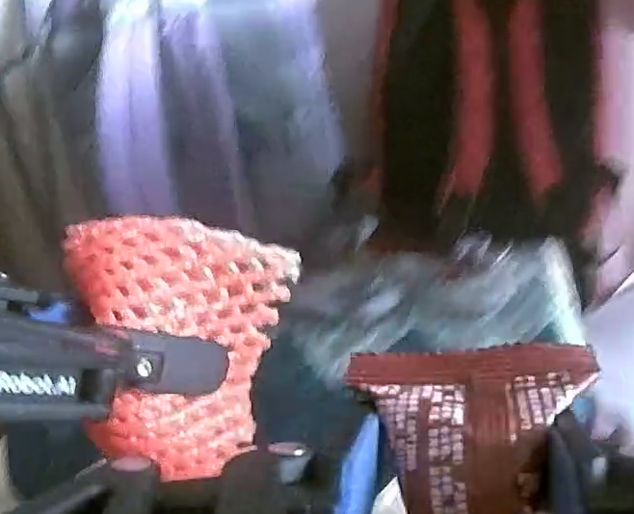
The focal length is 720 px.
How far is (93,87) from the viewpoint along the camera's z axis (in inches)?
27.68

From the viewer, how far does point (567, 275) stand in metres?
0.801

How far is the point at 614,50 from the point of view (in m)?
0.736

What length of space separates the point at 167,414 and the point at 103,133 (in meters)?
0.505

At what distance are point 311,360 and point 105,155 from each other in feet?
0.974

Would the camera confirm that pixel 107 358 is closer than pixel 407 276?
Yes

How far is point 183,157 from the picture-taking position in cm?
71.2

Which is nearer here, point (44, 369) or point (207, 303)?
point (44, 369)

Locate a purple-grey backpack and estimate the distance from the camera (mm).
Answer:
[193, 99], 687 mm

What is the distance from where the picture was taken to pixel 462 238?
0.814 meters

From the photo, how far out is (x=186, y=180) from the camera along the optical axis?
2.367 ft

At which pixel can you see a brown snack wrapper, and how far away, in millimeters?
[472,446], 119 millimeters

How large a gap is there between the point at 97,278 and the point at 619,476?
187 mm

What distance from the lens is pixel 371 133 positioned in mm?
839

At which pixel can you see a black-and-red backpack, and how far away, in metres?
[482, 99], 0.768 metres

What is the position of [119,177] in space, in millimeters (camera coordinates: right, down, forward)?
(-199, -77, 695)

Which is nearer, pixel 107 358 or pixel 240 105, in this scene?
pixel 107 358

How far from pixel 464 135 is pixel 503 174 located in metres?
0.063

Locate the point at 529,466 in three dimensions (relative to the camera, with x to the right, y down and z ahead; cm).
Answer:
(3.6, 3.6, 11.6)

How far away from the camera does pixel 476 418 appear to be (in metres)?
0.120
